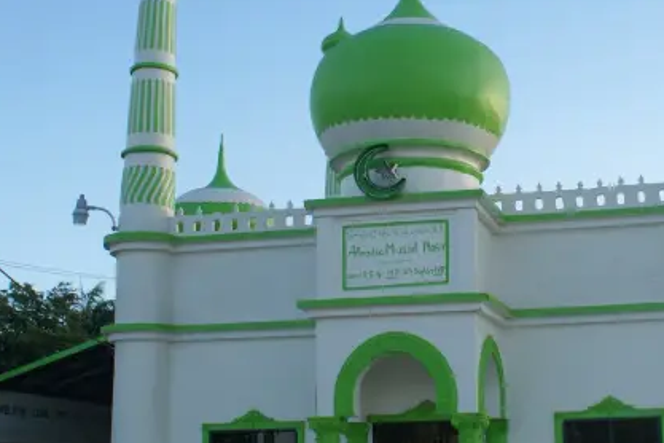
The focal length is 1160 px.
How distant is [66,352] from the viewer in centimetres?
2045

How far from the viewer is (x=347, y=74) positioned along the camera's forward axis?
609 inches

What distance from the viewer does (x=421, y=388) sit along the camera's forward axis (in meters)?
15.1

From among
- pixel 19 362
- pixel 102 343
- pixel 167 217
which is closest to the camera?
pixel 167 217

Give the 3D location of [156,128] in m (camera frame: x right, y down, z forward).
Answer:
(-2.46, -1.33, 16.96)

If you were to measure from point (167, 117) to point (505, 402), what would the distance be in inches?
251

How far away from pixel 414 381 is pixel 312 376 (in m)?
1.40

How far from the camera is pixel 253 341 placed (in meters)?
16.0

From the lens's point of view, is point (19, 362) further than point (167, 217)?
Yes

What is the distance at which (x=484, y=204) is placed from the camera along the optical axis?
47.6 ft

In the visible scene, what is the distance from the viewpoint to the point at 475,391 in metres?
13.5

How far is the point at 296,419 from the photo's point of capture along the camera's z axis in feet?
51.1

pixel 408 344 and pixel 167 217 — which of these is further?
pixel 167 217

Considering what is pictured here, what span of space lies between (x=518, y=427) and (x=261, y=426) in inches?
135

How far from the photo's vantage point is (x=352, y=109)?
15.3 m

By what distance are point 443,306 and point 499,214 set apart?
192 centimetres

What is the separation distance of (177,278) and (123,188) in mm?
1492

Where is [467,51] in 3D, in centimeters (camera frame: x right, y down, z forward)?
(181, -227, 1539)

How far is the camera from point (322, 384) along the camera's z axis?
559 inches

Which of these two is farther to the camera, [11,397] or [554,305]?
[11,397]

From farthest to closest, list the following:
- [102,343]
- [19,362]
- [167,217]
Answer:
[19,362] → [102,343] → [167,217]

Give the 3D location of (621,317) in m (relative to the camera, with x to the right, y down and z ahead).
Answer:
(3.68, 1.23, 14.45)

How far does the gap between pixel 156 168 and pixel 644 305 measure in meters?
7.06
